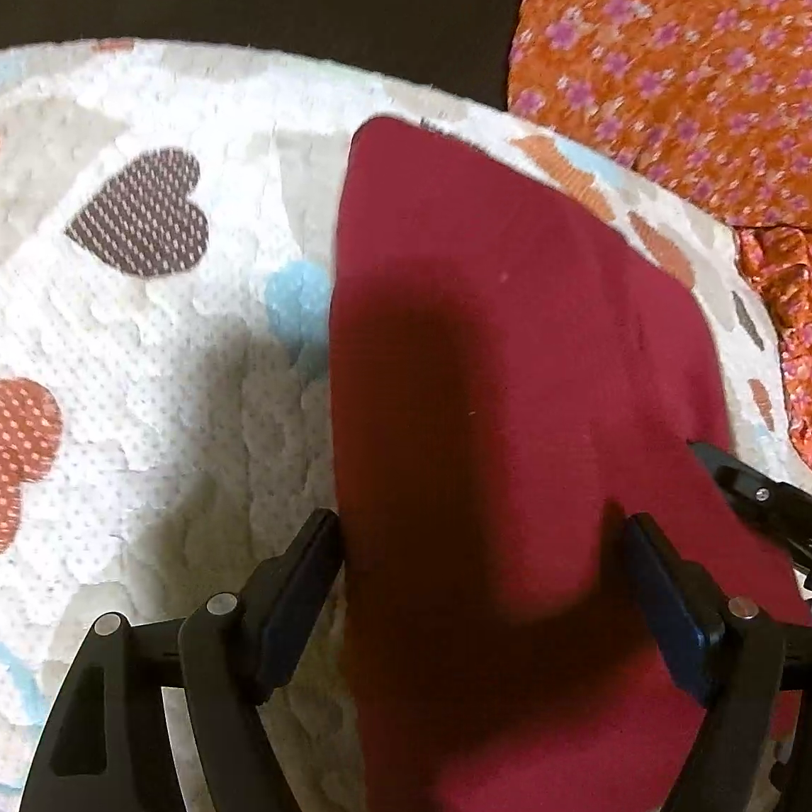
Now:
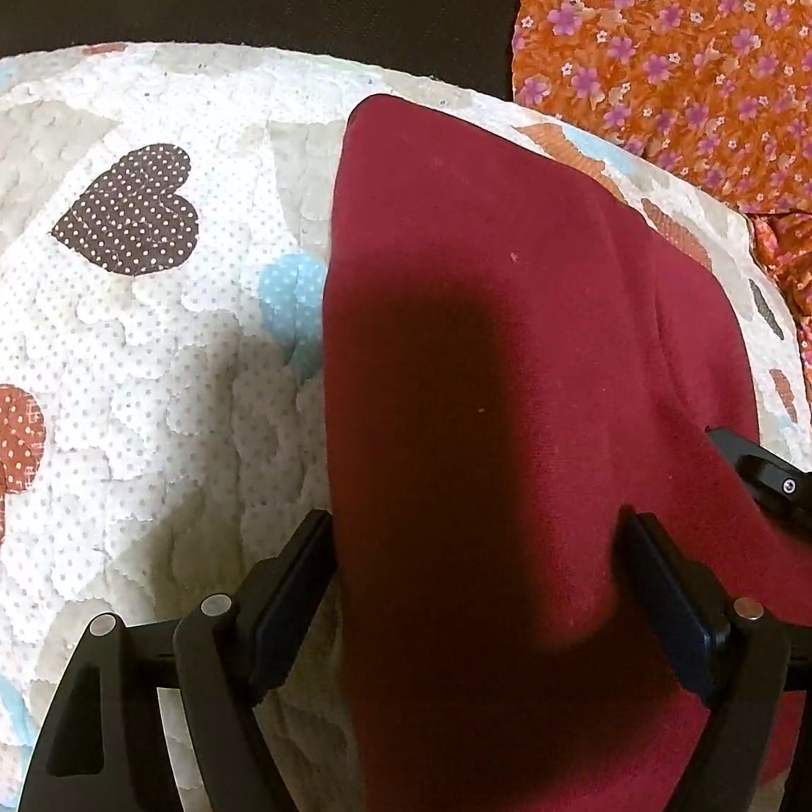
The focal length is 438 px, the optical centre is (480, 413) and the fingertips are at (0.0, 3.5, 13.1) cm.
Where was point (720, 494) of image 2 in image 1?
[698, 501]
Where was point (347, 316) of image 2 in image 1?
[351, 330]
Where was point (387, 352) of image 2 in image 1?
[385, 361]
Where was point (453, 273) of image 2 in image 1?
[449, 290]
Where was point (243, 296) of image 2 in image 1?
[251, 301]
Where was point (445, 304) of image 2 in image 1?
[441, 319]
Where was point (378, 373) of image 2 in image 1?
[377, 380]
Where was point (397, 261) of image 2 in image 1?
[395, 278]
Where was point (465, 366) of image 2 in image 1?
[453, 376]
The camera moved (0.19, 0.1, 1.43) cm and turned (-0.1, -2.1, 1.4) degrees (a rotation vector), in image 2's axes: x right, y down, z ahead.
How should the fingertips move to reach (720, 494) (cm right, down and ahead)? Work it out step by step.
Same point in image 1: (698, 501)
Lens distortion: too large to triangulate
Depth by eye ≈ 13.1 cm
Right of the camera ≈ 8.1 cm
Down from the camera ≈ 2.8 cm
Offset = (right, down, depth) − fingertips = (8.1, 2.8, 13.1) − (0.0, 3.5, 13.1) = (8.1, -0.7, 0.0) cm
Would closing now pinch that exact spot? no
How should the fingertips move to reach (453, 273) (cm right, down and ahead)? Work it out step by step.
Same point in image 1: (449, 290)
Lens distortion: too large to triangulate
Depth by eye ≈ 12.7 cm
Right of the camera = (x − centre x) × depth ÷ focal length = (453 − 480) × 12.7 ÷ 438 = -0.8 cm
Down from the camera = (y − centre y) × depth ÷ focal length = (273 − 413) × 12.7 ÷ 438 = -4.1 cm
Offset = (right, down, depth) − fingertips = (-0.8, -4.1, 12.7) − (0.0, 3.5, 13.1) = (-0.8, -7.6, -0.4) cm
Would closing now pinch that exact spot? no
